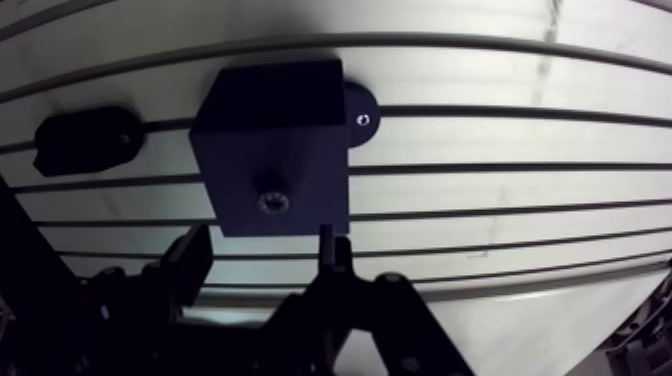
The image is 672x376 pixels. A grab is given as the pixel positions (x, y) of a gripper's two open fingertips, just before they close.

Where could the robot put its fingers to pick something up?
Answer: [[67, 96], [94, 179]]

